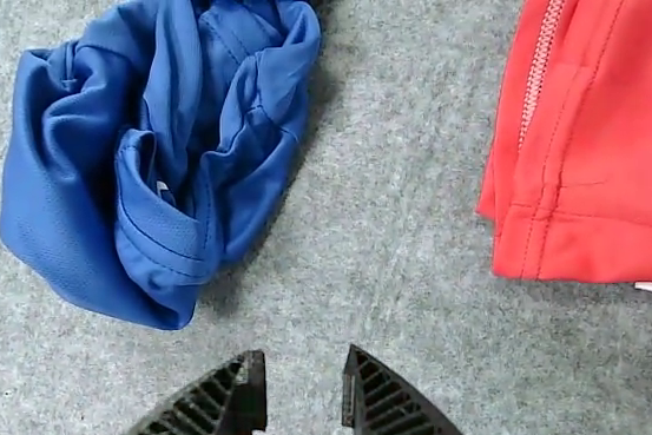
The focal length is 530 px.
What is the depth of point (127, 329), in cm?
30.3
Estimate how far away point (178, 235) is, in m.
0.217
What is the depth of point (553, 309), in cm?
22.7
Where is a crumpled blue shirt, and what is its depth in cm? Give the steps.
Location: (155, 155)
Opposite edges: (11, 124), (288, 175)
Apparent span = √((288 − 11)² + (175 − 124)²) = 282 px
Actual span ≈ 12.2 cm
Distance = focal length × actual span / apparent span = 530 × 12.2 / 282 = 22.9 cm
